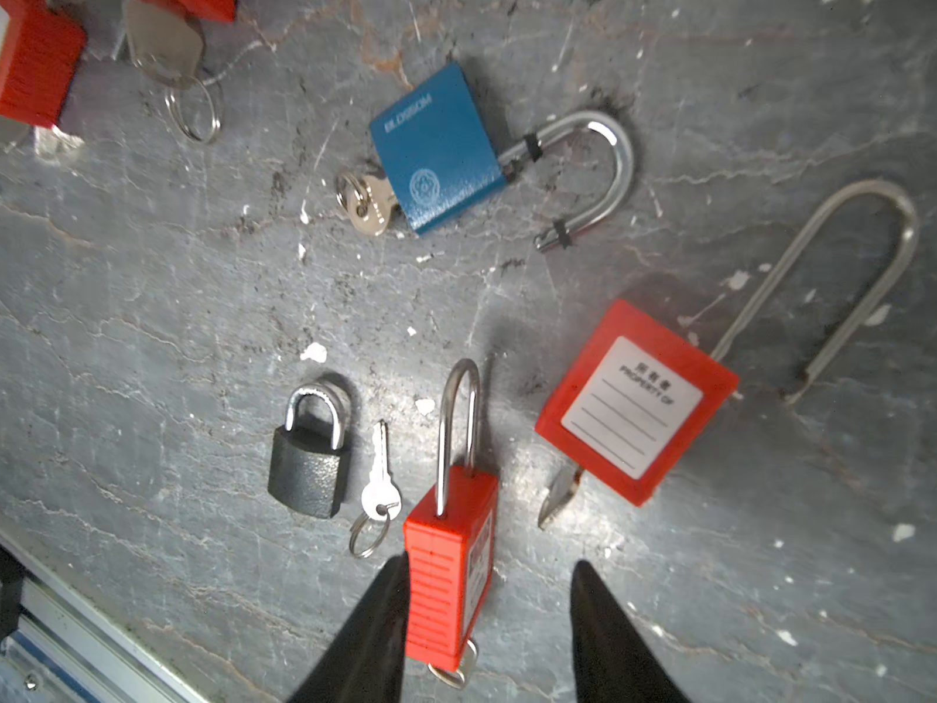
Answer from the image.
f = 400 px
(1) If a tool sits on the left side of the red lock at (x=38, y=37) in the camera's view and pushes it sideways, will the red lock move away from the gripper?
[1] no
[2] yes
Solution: 1
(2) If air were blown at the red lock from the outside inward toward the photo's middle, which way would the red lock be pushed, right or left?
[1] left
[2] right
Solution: 2
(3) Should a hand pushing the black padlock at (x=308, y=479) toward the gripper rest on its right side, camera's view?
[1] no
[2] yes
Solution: 1
